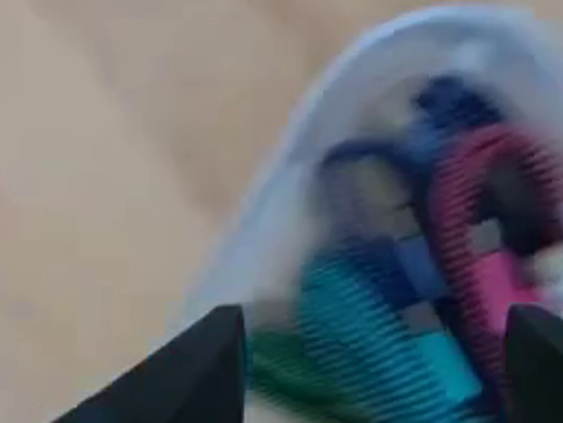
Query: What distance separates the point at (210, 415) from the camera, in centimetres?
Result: 8.0 centimetres
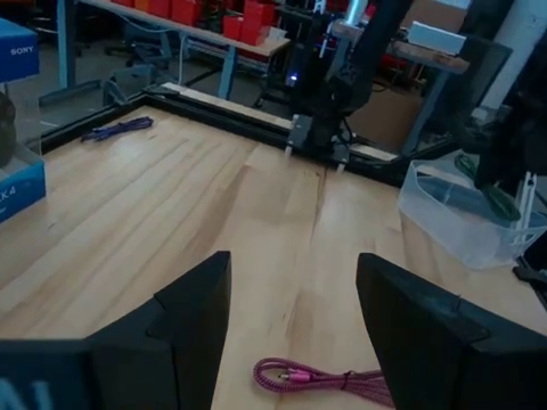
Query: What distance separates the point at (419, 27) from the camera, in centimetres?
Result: 214.5 centimetres
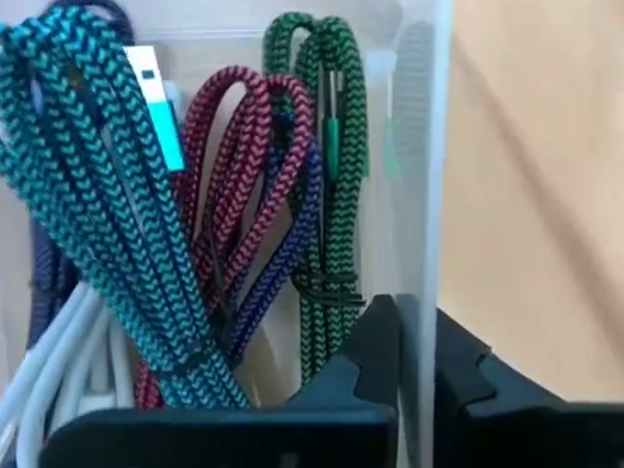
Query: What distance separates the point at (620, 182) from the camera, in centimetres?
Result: 13.7 centimetres
